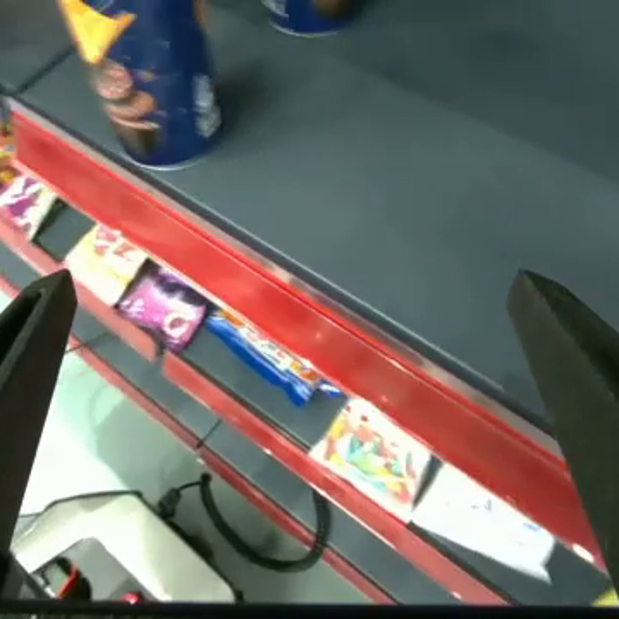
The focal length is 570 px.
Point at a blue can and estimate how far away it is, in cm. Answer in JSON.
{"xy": [138, 36], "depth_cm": 24.3}
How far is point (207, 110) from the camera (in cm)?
29.9
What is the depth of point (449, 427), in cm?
26.3
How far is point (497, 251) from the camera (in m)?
0.278
